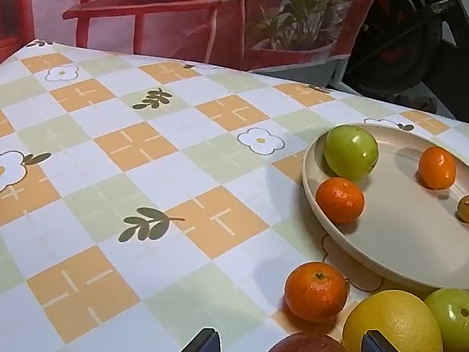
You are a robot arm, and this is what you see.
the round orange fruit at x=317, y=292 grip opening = 3.8 cm
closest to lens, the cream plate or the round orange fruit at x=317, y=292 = The round orange fruit
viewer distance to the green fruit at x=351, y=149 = 33.9 cm
